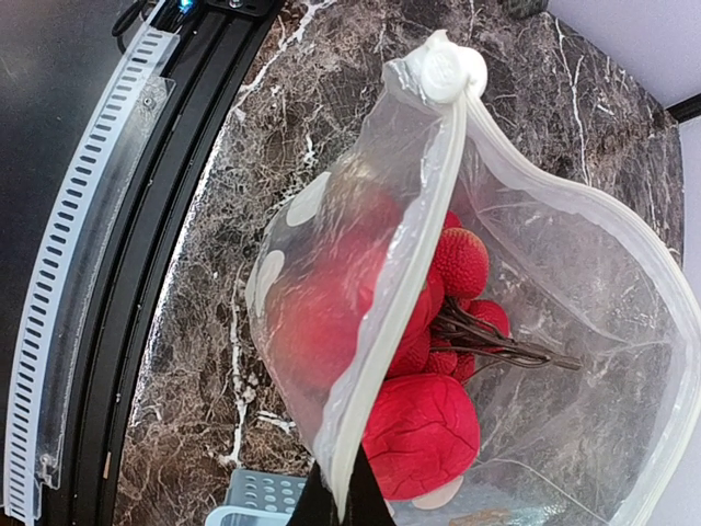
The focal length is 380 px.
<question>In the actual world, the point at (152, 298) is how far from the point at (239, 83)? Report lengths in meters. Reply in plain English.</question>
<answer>Straight line: 0.209 meters.</answer>
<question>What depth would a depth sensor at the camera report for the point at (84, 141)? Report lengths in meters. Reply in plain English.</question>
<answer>Approximately 0.277 meters.</answer>
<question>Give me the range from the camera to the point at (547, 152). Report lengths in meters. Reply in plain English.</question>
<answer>I'd say 0.388 meters.</answer>
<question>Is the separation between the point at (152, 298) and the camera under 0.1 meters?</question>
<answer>nope</answer>
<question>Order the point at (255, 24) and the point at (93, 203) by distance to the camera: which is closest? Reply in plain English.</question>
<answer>The point at (93, 203), I think.</answer>
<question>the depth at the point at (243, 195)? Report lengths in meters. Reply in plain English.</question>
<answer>Depth: 0.309 meters.</answer>
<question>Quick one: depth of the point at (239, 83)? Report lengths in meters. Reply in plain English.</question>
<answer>Its depth is about 0.315 meters.</answer>
